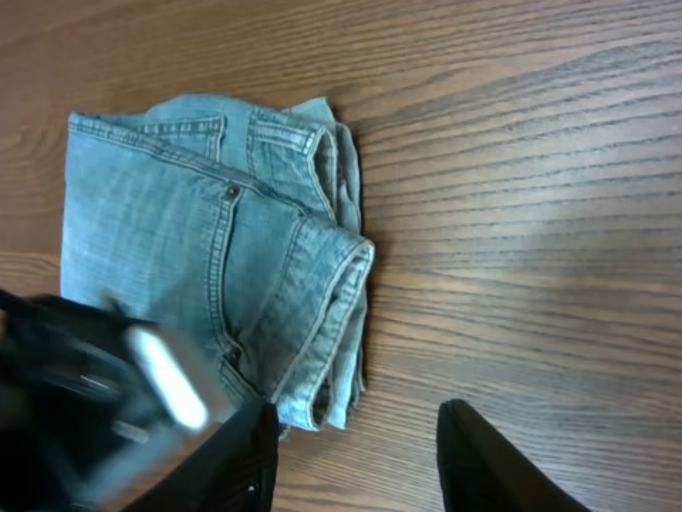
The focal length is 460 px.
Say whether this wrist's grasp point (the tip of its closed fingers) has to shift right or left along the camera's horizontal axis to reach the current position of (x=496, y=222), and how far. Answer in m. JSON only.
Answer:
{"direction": "right", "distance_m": 0.088}

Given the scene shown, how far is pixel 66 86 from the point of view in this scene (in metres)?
0.433

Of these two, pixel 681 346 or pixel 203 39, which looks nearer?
pixel 681 346

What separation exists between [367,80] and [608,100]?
0.461 feet

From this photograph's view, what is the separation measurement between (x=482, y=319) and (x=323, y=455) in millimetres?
161

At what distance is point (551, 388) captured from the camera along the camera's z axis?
0.262 m

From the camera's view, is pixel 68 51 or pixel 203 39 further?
pixel 68 51

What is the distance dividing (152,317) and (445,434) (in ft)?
0.931

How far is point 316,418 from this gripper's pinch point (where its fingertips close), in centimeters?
19.9

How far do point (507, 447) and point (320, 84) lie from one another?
28.4 centimetres

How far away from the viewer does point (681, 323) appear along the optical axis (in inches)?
9.03

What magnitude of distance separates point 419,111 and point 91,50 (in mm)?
313

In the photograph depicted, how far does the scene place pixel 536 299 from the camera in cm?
26.1

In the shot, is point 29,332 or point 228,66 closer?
point 29,332

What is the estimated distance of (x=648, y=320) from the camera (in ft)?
0.774

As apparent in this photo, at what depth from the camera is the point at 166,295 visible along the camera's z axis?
32.2cm

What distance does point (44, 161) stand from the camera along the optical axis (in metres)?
0.458

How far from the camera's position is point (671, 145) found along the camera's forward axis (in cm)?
22.3

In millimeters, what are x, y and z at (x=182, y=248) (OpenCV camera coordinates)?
(-106, -5, 314)

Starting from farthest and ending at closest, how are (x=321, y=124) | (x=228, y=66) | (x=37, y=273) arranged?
1. (x=37, y=273)
2. (x=228, y=66)
3. (x=321, y=124)

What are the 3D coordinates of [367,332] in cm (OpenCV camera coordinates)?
(1.8, 5.2, 31.4)

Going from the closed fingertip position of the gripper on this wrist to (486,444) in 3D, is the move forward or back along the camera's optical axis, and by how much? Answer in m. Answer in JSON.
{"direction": "back", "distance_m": 0.025}

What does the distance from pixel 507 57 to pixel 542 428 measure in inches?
8.47

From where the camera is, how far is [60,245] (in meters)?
0.461

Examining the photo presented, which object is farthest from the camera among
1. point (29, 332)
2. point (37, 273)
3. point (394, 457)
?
point (37, 273)

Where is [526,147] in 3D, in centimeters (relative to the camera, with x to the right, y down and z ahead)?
(10.4, -6.1, 25.5)

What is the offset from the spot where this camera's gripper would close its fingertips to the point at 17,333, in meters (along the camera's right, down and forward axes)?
(-0.137, -0.002, 0.099)
